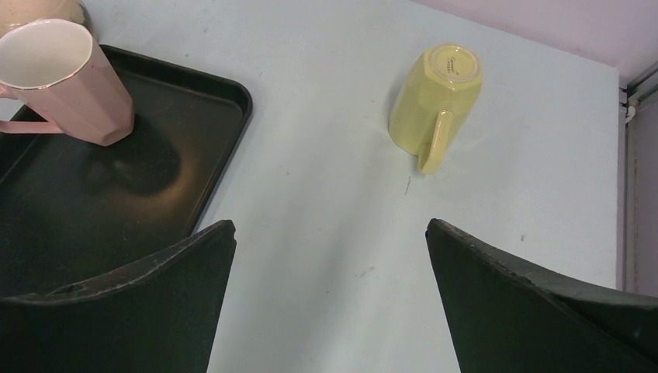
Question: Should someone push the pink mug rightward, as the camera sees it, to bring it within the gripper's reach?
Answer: yes

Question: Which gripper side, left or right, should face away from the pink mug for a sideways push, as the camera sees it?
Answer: right

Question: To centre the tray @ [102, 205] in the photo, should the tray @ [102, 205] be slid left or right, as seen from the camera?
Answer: right

